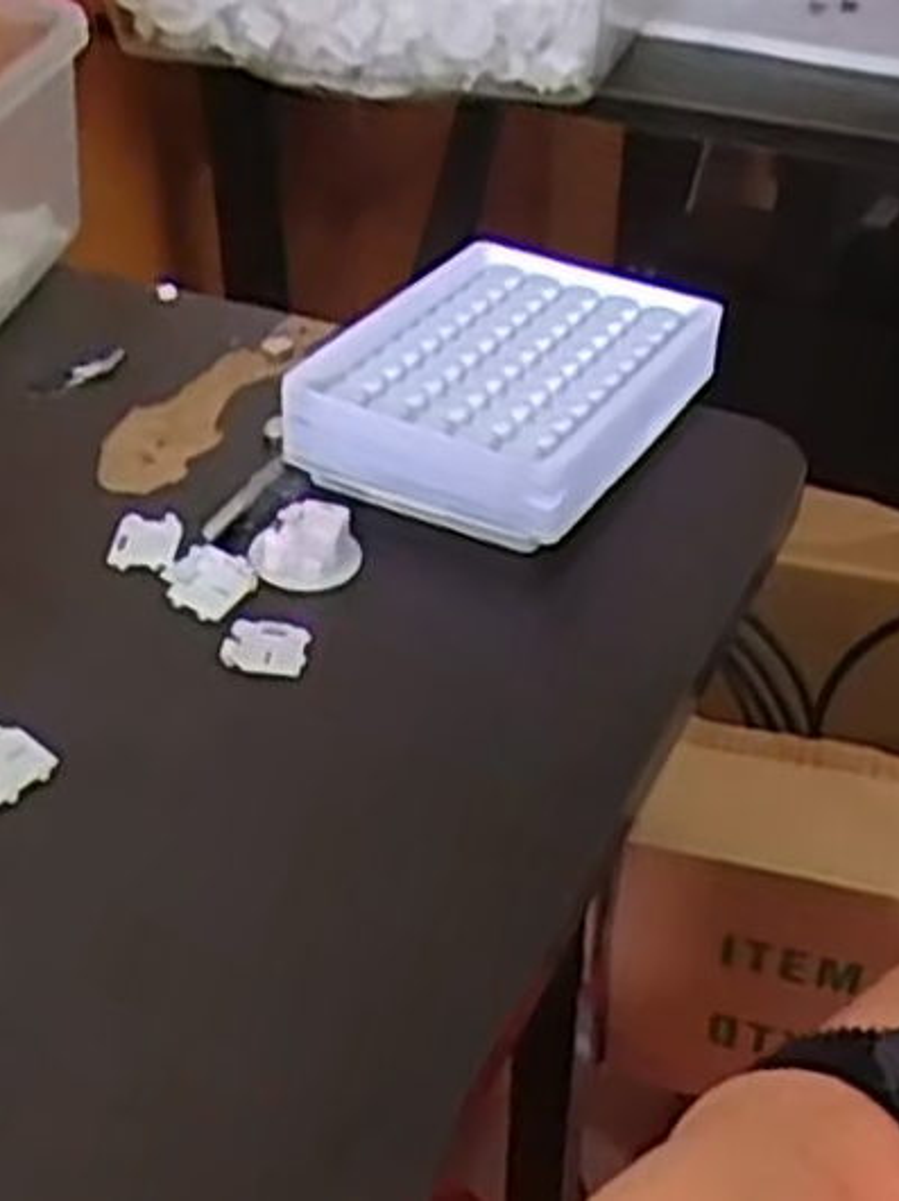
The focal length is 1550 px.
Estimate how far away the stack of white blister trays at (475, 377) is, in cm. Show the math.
Opposite edges: (281, 450), (722, 311)
Physical size ≈ 15.6 cm
Apparent size = sqrt((722 - 281)^2 + (450 - 311)^2) = 462 px
Distance = focal length * physical size / apparent size = 1550 * 15.6 / 462 = 52.3 cm
